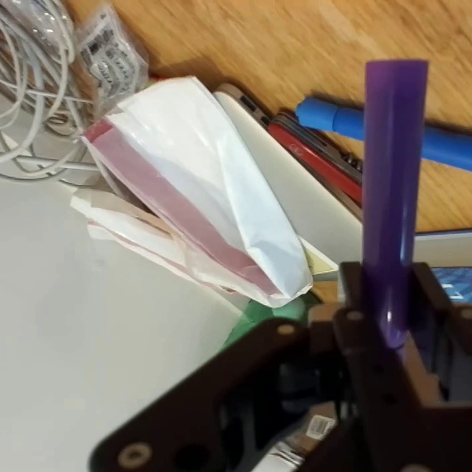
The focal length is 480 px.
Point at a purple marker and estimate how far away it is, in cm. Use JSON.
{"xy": [395, 77], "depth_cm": 12.7}
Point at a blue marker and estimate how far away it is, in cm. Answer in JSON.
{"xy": [462, 151], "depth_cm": 25.6}
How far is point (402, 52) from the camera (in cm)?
24.6
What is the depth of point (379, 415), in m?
0.083
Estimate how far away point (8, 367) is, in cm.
50.1
